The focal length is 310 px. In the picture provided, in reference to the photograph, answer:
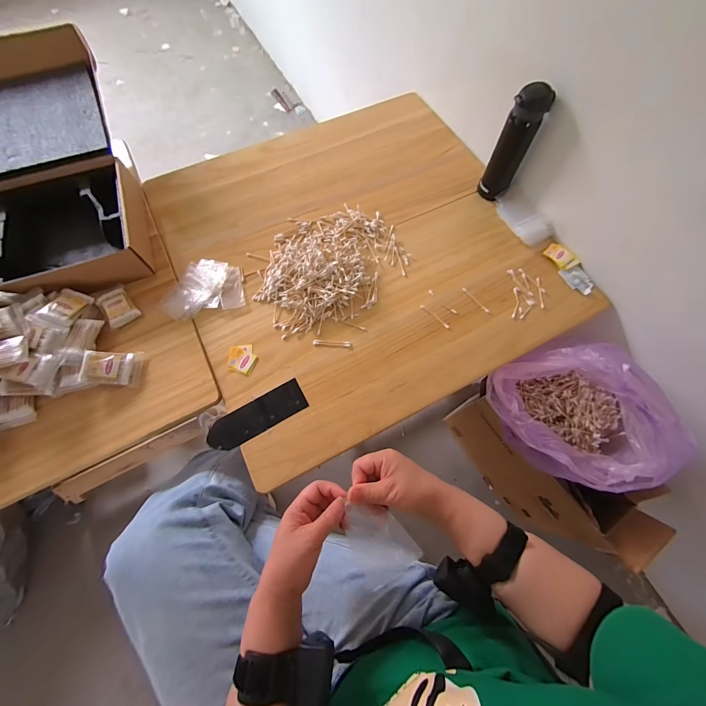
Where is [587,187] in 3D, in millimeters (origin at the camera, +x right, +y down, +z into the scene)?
(460, -324, 613)

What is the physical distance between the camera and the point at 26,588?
0.89 meters

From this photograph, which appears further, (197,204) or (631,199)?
(197,204)

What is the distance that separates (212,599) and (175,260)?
0.62 metres

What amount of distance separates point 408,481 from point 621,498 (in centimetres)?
68.0

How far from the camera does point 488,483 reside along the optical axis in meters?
1.02

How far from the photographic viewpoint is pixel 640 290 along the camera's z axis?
64.9cm

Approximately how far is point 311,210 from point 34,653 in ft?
4.76

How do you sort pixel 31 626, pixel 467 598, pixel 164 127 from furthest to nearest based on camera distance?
1. pixel 164 127
2. pixel 31 626
3. pixel 467 598

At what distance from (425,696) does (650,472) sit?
55.1 cm

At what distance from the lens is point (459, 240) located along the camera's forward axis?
71.9 cm

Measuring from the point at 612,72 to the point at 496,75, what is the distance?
0.27 m

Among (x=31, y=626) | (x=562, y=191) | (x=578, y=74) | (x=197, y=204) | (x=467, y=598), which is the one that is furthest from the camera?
(x=31, y=626)

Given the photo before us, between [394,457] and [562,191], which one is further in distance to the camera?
[562,191]

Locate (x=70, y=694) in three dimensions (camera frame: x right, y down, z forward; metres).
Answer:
(-0.766, 0.926, 0.848)

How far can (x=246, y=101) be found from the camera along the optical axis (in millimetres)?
1786

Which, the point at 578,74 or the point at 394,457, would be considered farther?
the point at 578,74

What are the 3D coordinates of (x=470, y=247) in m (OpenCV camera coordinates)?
(0.266, -0.239, 0.711)

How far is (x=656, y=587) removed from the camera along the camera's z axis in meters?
0.93

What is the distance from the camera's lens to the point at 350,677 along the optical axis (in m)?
0.36

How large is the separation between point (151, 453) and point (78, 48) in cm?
106.6

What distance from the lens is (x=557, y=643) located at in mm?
317

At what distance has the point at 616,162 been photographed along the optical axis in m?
0.55
